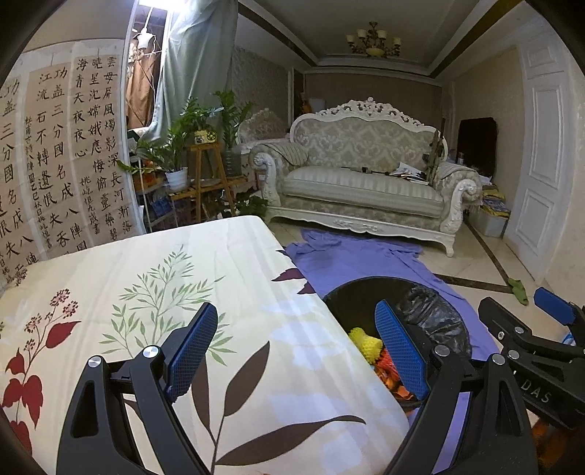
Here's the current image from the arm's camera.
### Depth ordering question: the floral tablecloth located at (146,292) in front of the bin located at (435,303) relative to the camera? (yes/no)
Yes

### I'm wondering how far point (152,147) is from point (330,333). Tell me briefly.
Around 149 cm, point to point.

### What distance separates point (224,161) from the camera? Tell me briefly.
Roughly 141 cm from the viewpoint.

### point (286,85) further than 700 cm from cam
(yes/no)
No

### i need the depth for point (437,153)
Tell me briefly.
Its depth is about 163 cm.

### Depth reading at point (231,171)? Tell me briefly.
Roughly 147 cm.

